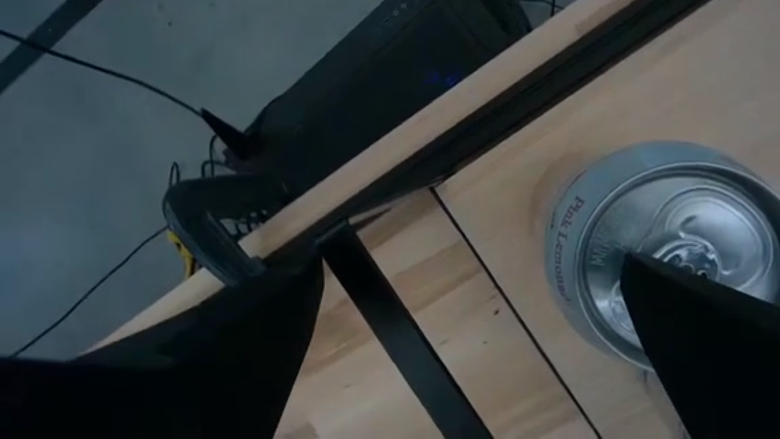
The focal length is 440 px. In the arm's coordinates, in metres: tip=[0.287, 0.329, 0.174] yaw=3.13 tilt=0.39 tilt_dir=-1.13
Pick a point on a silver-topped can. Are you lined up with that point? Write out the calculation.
Silver-topped can: pixel (666, 201)
Spot straight below the gripper: (499, 234)
Offset right in the picture ≈ 0.046 m
Offset up in the picture ≈ 0.019 m
Picture right, in the arm's axes = (cos(yaw), sin(yaw)) = (cos(3.13), sin(3.13)) = (-1.000, 0.012)
Picture up, in the arm's axes = (-sin(yaw), cos(yaw)) = (-0.012, -1.000)
Move = offset right · picture right + offset up · picture up = 0.046 · (-1.000, 0.012) + 0.019 · (-0.012, -1.000) = (-0.046, -0.018) m
Target = tip + move = (0.287, 0.329) + (-0.046, -0.018) = (0.241, 0.311) m
Distance to move = √((-0.046)² + (-0.018)²) = 0.049 m
Lined up (within 0.02 m)? 0.049 ≥ 0.02, so no
